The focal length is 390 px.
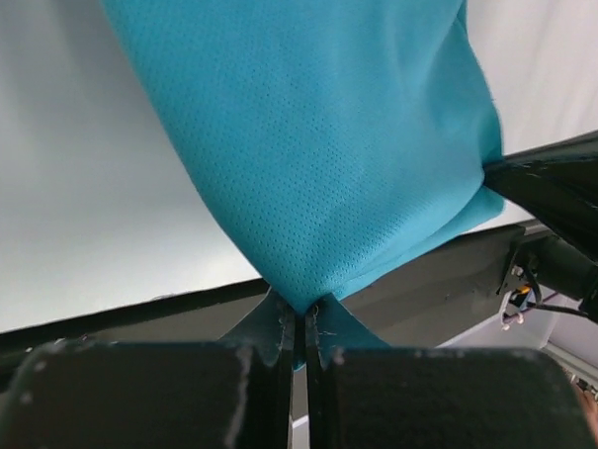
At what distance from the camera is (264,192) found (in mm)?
106

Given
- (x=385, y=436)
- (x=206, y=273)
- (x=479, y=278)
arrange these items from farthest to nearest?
1. (x=479, y=278)
2. (x=206, y=273)
3. (x=385, y=436)

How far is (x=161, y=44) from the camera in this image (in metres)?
0.10

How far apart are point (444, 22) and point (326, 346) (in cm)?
18.6

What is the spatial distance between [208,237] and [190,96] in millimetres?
94

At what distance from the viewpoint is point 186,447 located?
2.9cm

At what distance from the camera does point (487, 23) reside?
24.8 centimetres

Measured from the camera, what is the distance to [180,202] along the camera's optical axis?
0.547 ft

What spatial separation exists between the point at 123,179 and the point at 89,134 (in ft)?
0.07

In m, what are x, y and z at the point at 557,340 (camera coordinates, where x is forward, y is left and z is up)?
(0.737, -0.501, -0.225)

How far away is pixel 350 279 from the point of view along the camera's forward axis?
0.392 ft

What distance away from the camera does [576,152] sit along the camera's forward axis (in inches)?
7.43

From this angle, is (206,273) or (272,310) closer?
(272,310)

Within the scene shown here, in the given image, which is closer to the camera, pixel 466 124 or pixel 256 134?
pixel 256 134

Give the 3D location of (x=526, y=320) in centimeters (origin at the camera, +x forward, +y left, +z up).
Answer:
(57.7, -34.4, -14.5)

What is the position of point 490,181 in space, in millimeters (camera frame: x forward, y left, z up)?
(217, -109, 25)

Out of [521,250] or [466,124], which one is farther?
[521,250]

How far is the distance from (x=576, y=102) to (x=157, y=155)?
1.409 ft

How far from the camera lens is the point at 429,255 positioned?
320 millimetres

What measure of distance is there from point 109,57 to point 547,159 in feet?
0.68

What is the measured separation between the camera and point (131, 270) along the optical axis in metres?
0.17

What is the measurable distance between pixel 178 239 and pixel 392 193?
3.78 inches

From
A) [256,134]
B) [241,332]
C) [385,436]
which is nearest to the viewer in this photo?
[385,436]
